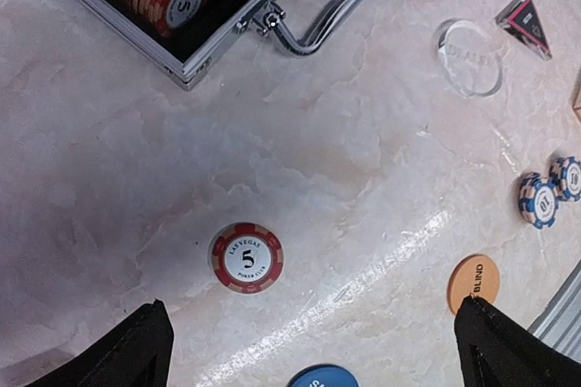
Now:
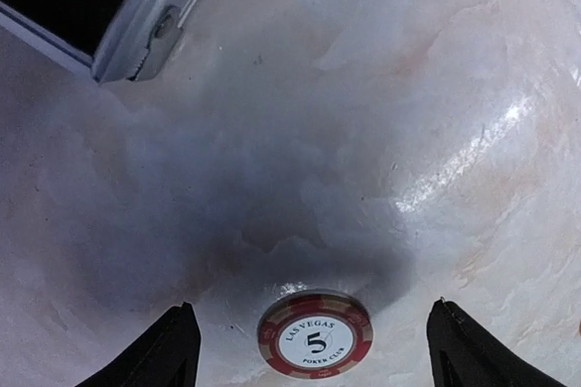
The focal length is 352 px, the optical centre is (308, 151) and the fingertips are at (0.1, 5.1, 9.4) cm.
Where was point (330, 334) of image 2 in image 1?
[257, 252]
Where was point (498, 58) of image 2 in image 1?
[355, 107]
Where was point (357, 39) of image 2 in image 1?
[284, 90]
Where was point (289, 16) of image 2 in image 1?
[255, 76]
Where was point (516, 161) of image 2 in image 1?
[368, 160]
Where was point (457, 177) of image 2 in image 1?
[331, 163]
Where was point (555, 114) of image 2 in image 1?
[392, 139]
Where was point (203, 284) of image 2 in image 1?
[185, 208]
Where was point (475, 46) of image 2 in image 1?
[342, 100]
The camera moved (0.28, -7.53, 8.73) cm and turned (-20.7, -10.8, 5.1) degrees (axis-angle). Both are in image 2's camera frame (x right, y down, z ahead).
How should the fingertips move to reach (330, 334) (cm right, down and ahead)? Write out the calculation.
In image 1: (257, 252)
Lens distortion: noticeable, but triangulation still works here
With the camera's turn undone = (257, 252) rotated by (20.7, 10.8, -5.1) degrees = (328, 123)
Disparity in y = 123 - 334 = -211 px
Pixels from centre = 123 - 151 = -28 px
Depth = (focal length · move down - pixels from centre · move ahead) / disparity = (352 · (-7.53) - (-28) · 8.73) / (-211) = (-2650.56 - (-244.44)) / (-211) = -2406.12 / (-211) = 11.4 cm
Right of the camera ≈ 0.8 cm
Down from the camera ≈ 6.6 cm
From the fingertips = (right, down, depth) - fingertips = (0.8, 6.6, 11.4) - (0.1, 5.1, 9.4) = (0.7, 1.5, 2.0) cm
If I closed now, would that point be between the fingertips? no
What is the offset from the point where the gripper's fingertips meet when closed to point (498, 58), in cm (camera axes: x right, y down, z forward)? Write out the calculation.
In image 1: (355, 107)
Lens distortion: too large to triangulate
Estimated depth ≈ 9.3 cm
Right of the camera ≈ 5.8 cm
Down from the camera ≈ -2.8 cm
From the fingertips = (right, down, depth) - fingertips = (5.8, -2.8, 9.3) - (0.1, 5.1, 9.4) = (5.7, -7.9, -0.1) cm
If I closed now, would that point be between the fingertips? no
